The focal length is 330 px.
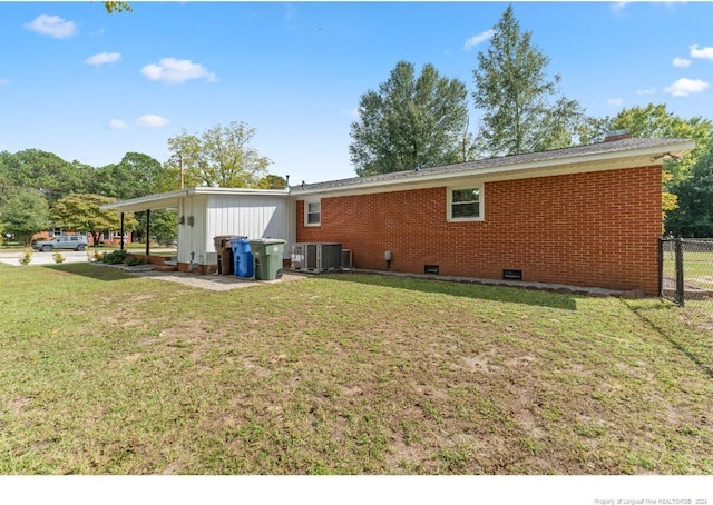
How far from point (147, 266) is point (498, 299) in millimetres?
13007

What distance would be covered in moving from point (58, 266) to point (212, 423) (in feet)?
55.5

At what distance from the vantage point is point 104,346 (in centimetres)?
401

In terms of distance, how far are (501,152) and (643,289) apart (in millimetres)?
20978

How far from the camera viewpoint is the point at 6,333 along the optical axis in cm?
456

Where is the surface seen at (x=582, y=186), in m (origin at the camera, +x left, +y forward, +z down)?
(-5.11, 7.57, -1.50)

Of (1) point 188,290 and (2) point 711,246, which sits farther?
(1) point 188,290

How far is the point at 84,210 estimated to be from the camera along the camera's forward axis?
35.6 metres

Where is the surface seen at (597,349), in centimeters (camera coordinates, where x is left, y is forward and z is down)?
(-275, 381, 111)

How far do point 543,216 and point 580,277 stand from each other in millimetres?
1637

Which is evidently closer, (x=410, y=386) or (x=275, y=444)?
(x=275, y=444)

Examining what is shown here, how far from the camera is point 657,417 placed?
2.49 m

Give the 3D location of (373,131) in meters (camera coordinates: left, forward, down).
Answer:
(-1.61, 31.12, -11.25)

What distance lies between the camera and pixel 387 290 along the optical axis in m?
7.46

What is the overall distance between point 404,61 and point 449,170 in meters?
25.9

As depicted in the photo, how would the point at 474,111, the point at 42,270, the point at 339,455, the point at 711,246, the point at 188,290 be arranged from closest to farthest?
1. the point at 339,455
2. the point at 711,246
3. the point at 188,290
4. the point at 42,270
5. the point at 474,111

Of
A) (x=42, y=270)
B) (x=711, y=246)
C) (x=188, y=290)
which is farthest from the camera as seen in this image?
(x=42, y=270)

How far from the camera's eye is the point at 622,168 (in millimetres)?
7109

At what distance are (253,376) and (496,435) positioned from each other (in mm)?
2160

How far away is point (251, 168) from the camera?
29828 millimetres

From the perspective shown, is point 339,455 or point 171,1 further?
point 171,1

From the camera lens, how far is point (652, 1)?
708 centimetres

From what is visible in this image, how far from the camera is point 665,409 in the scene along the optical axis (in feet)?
8.51
